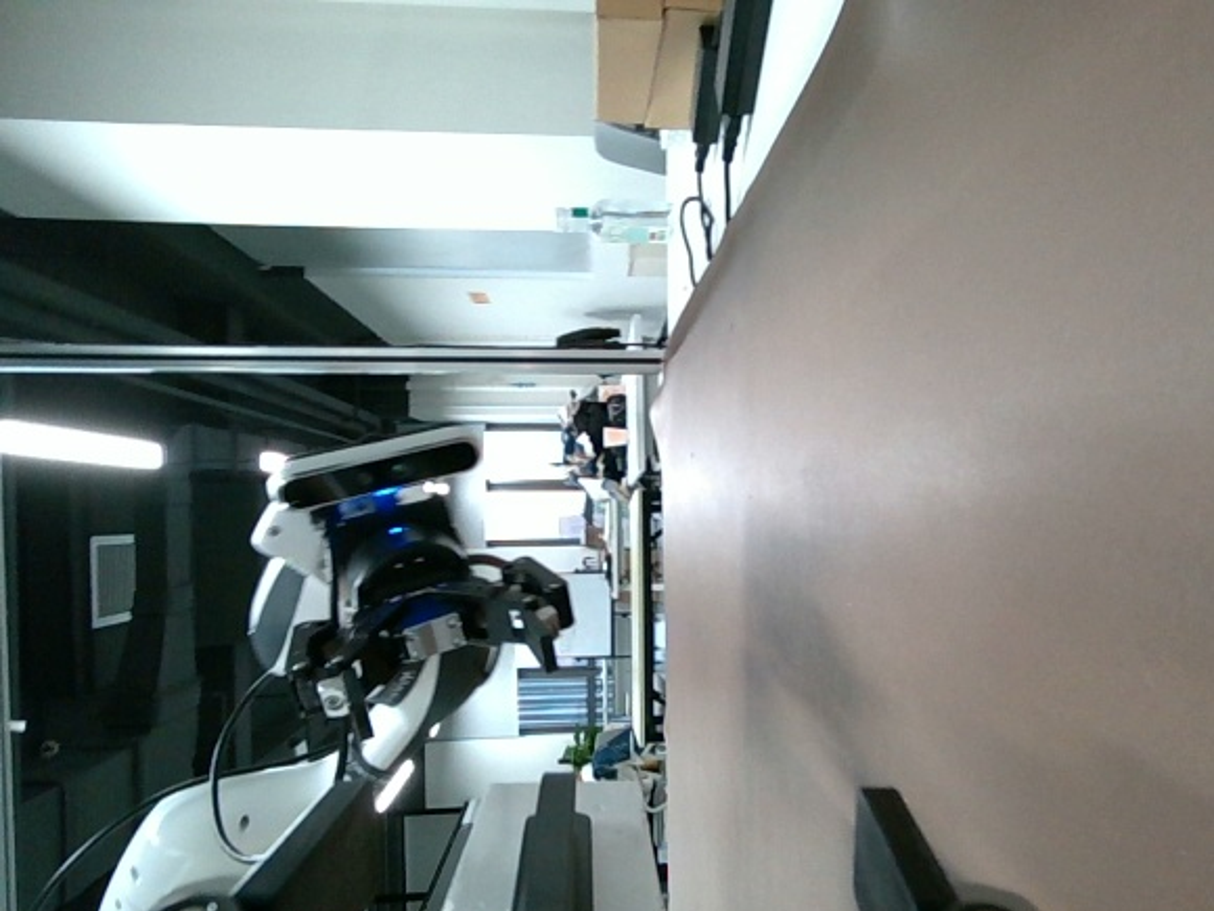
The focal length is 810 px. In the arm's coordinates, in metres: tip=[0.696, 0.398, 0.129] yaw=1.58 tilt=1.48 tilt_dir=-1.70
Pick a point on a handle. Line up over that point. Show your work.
Handle: at (555, 903)
Going straight down, the gripper lands at: (1186, 772)
Gap right in the image ≈ -0.035 m
Gap up in the image ≈ -0.036 m
Image right, in the arm's axes = (cos(yaw), sin(yaw)) = (cos(1.58), sin(1.58)) = (-0.009, 1.000)
Image up, in the arm's axes = (-sin(yaw), cos(yaw)) = (-1.000, -0.009)
Move = gap right × image right + gap up × image up = -0.035 × (-0.009, 1.000) + (-0.036) × (-1.000, -0.009) = (0.036, -0.035) m
Target = tip + move = (0.696, 0.398) + (0.036, -0.035) = (0.732, 0.363) m
Distance to move = √(0.036² + (-0.035)²) = 0.050 m
Lined up before moving (within 0.02 m)? 0.050 ≥ 0.02, so no
